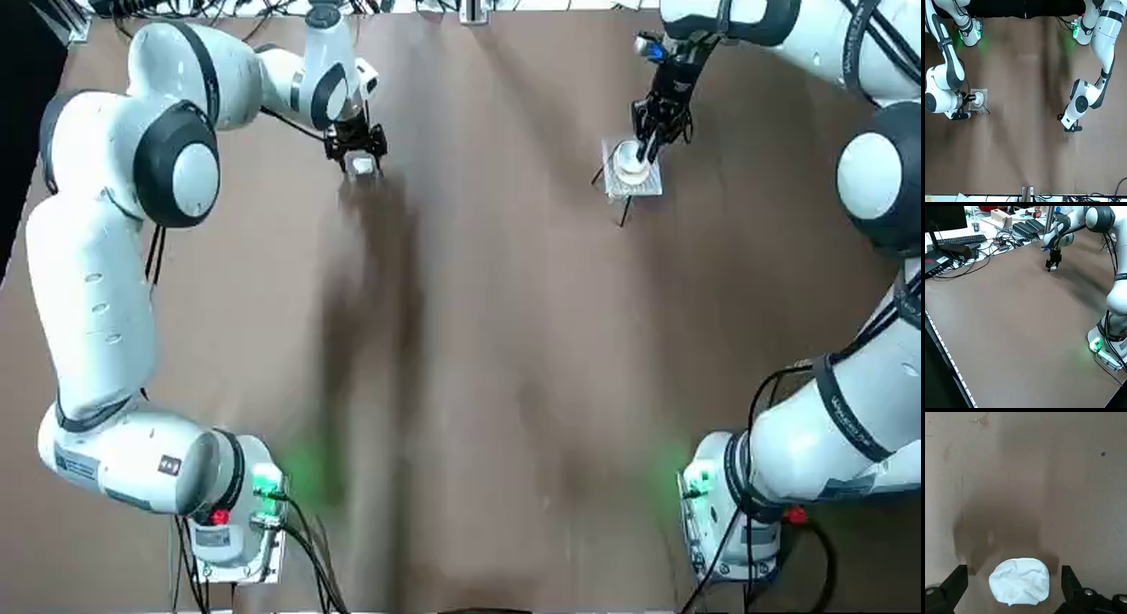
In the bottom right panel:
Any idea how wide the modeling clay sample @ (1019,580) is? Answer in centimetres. 5.1 centimetres
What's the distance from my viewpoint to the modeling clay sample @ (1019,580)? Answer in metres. 0.134 metres
